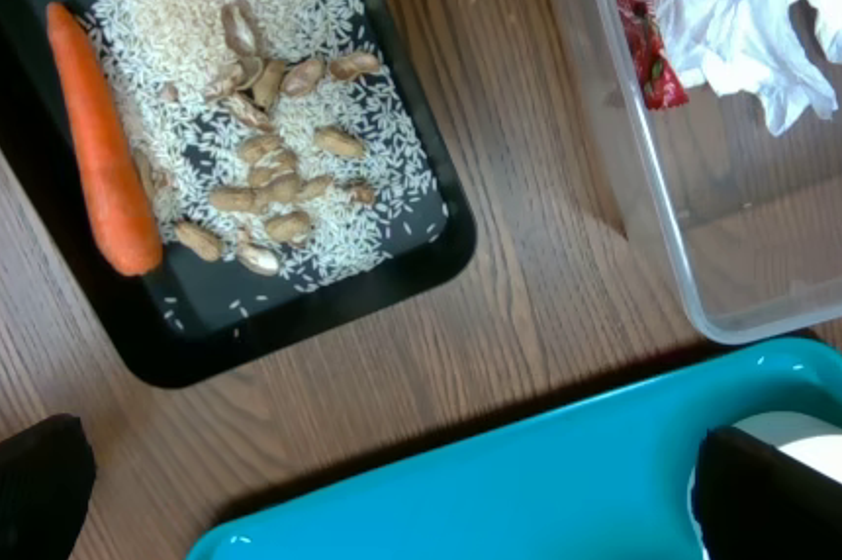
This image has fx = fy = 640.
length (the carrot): 13.5 cm
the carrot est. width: 2.3 cm
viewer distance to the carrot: 30.9 cm
